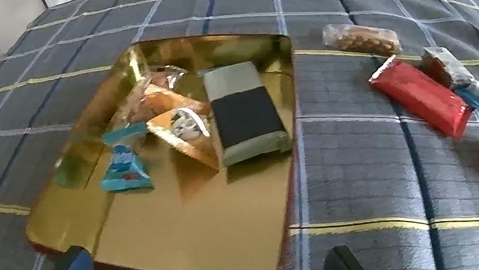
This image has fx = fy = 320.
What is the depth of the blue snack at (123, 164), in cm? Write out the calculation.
Physical span ~ 3.7 cm
Endpoints: (121, 145), (127, 189)
Span in pixels = sqrt((127 - 121)**2 + (189 - 145)**2) = 44 px
Distance = focal length * physical span / span in pixels = 320 * 3.7 / 44 = 26.9 cm
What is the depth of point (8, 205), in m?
0.276
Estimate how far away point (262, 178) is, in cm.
24.5
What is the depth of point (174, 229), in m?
0.231
